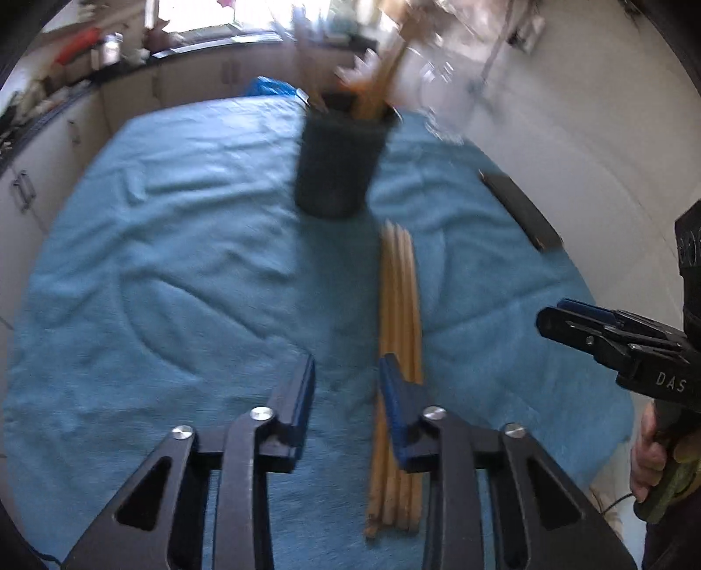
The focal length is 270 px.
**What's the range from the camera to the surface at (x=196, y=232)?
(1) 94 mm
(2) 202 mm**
(2) 202 mm

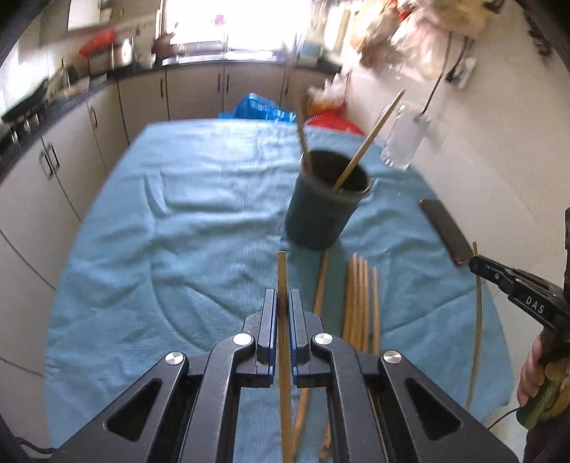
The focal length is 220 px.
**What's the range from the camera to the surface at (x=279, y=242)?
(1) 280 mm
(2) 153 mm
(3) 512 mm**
(1) 280 mm

